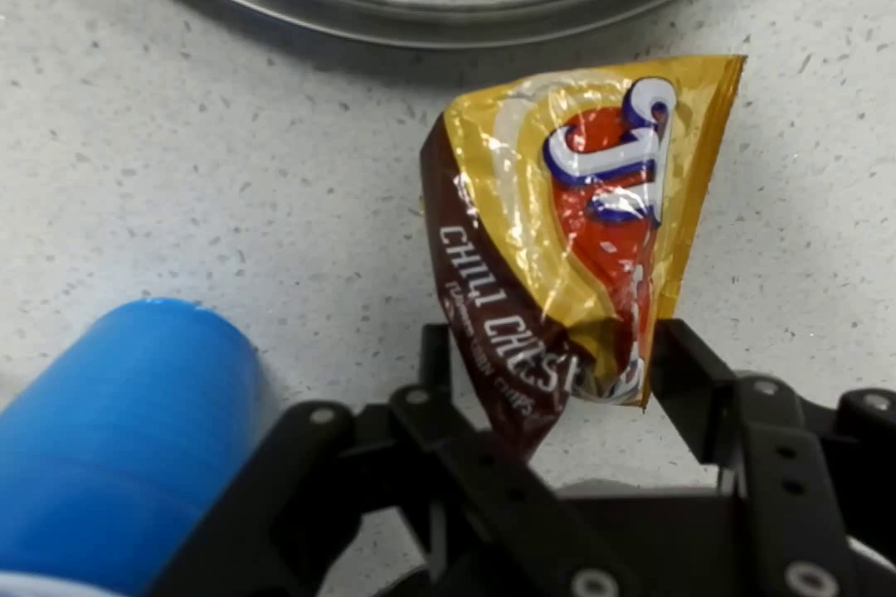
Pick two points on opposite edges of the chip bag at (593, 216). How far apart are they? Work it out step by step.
Physical size ≈ 7.8 cm
Edge pixels: (575, 70), (617, 403)
Size in pixels = √((617 - 575)² + (403 - 70)²) = 336 px
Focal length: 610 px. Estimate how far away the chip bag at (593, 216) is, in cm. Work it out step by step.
Distance from the camera = focal length · physical size / size in pixels = 610 · 7.8 / 336 = 14.2 cm
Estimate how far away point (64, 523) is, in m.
0.105
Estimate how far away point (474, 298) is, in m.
0.140
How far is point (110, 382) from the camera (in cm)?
14.9
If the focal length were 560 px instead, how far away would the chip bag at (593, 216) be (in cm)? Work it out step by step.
Distance from the camera = focal length · physical size / size in pixels = 560 · 7.8 / 336 = 13.0 cm
